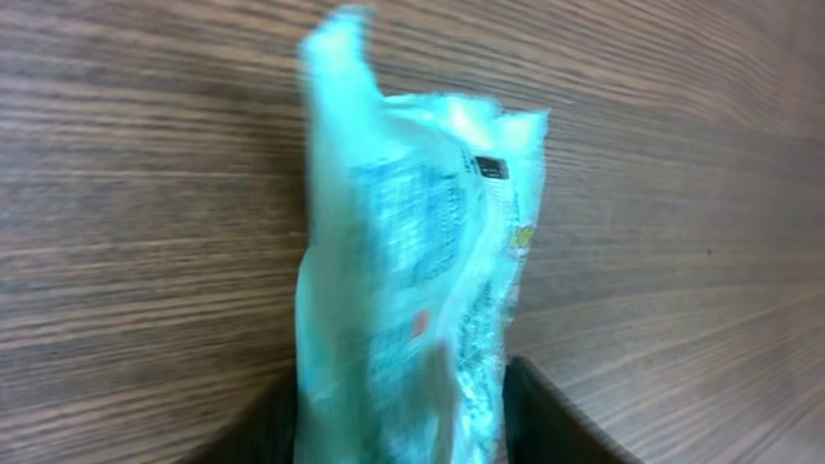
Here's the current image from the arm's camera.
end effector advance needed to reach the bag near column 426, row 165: 2.1 centimeters
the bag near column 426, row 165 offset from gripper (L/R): right 0.4 centimeters
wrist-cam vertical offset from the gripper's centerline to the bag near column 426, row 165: up 4.4 centimeters
